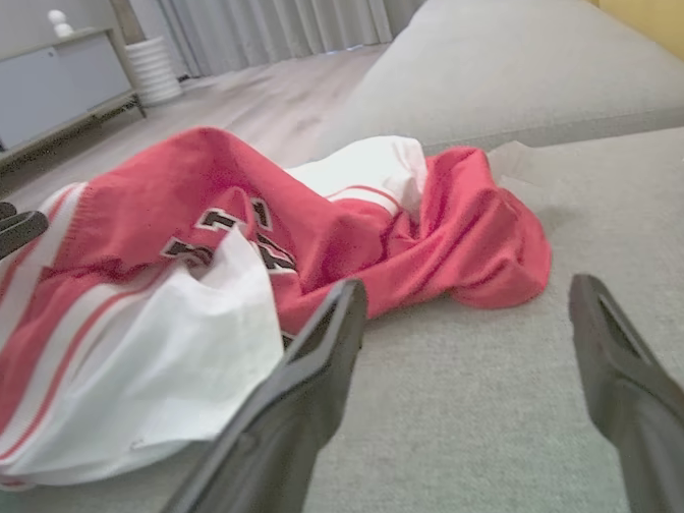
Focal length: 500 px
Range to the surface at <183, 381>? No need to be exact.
234 millimeters.
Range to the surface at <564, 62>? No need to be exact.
673 millimeters.
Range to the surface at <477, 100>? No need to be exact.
633 millimeters.
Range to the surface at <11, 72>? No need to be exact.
2395 millimeters.
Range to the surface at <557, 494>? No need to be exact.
160 millimeters.
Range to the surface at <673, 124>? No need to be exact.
524 millimeters.
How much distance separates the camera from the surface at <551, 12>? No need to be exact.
1024 millimeters.
